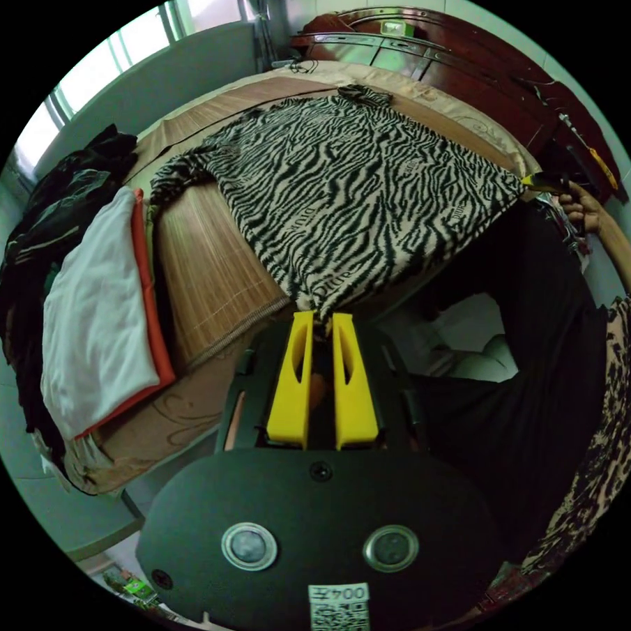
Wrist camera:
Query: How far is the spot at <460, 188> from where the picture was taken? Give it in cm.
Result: ~39.8 cm
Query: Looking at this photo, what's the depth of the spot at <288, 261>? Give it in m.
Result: ~0.365 m
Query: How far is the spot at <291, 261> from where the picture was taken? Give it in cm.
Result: ~36.5 cm
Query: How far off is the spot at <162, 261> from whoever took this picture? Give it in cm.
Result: ~40.4 cm
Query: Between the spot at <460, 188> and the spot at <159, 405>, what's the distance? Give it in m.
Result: ~0.943 m
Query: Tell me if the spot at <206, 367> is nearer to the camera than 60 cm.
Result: Yep
